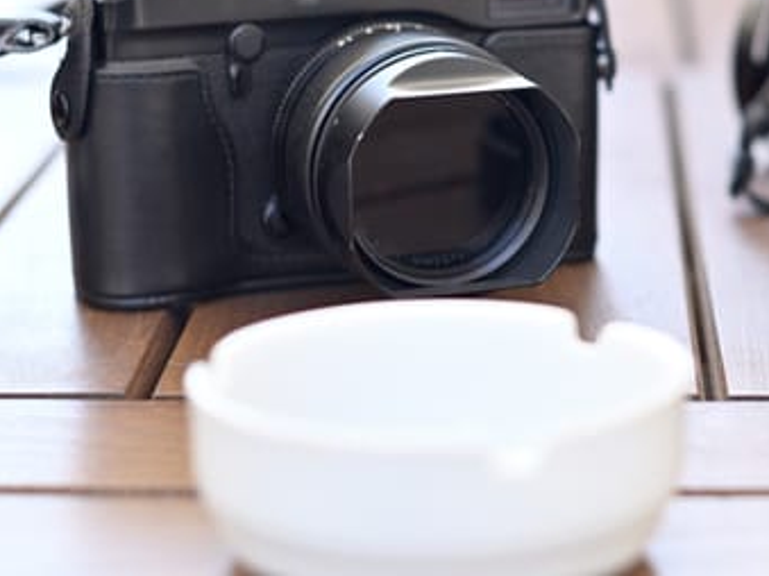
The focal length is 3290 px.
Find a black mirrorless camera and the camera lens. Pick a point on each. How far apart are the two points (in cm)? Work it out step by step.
Black mirrorless camera: pixel (343, 105), depth ~ 81.2 cm
Camera lens: pixel (432, 164), depth ~ 88.0 cm
Gap across the image ~ 2.4 cm
Depth gap = 88.0 - 81.2 = 6.8 cm
Straight-line distance = sqrt(gap across the image**2 + depth gap**2) = sqrt(2.4**2 + 6.8**2) = 7.2 cm
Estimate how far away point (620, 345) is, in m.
0.715
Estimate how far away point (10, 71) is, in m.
1.093
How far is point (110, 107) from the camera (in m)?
0.824
